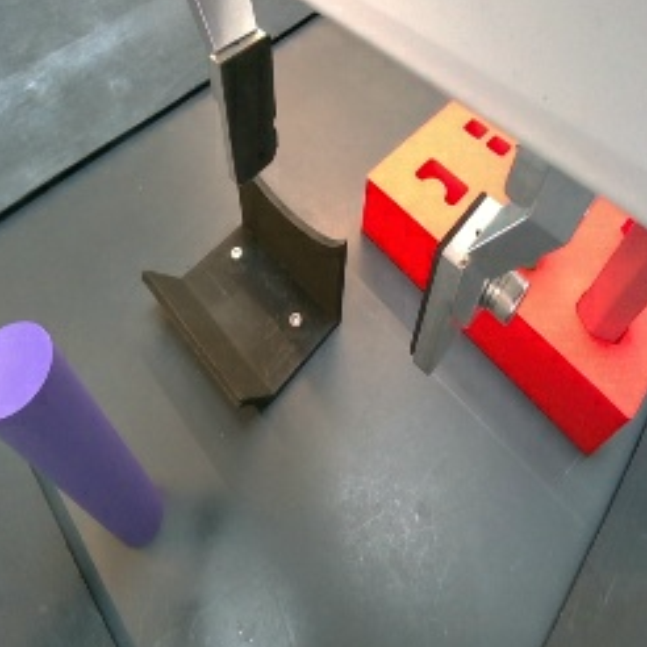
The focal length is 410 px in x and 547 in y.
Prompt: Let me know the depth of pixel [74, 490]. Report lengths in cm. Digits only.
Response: 19.2

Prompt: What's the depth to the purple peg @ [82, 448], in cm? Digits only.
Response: 18.0

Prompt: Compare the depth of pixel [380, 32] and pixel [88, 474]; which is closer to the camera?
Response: pixel [380, 32]

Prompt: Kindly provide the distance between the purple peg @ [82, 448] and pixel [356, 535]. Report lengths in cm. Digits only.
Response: 17.2

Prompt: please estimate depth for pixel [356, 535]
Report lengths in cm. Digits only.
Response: 27.3

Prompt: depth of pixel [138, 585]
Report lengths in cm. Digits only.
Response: 25.6

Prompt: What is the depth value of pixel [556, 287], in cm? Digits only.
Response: 30.2

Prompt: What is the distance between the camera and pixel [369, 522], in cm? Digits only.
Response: 27.7

